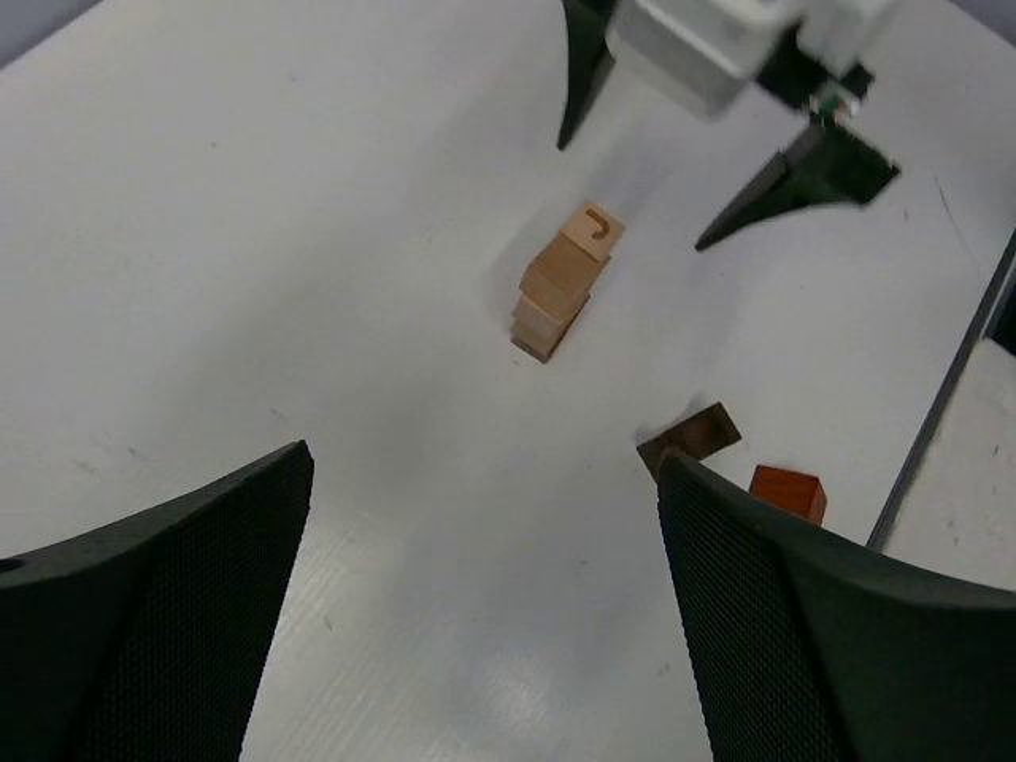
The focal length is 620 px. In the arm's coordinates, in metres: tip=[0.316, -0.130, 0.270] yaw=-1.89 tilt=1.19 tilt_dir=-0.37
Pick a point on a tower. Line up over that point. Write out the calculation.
Tower: at (564, 283)
Going straight down, the gripper lands at: (448, 535)
Offset right in the picture ≈ 0.057 m
Offset up in the picture ≈ 0.130 m
Picture right, in the arm's axes = (cos(yaw), sin(yaw)) = (cos(-1.89), sin(-1.89)) = (-0.314, -0.949)
Picture up, in the arm's axes = (-sin(yaw), cos(yaw)) = (0.949, -0.314)
Move = offset right × picture right + offset up × picture up = 0.057 × (-0.314, -0.949) + 0.130 × (0.949, -0.314) = (0.105, -0.095) m
New position = tip + move = (0.316, -0.130) + (0.105, -0.095) = (0.421, -0.225) m
Distance to move = √(0.105² + (-0.095)²) = 0.142 m
Lined up already (within 0.02 m)? 0.142 ≥ 0.02, so no
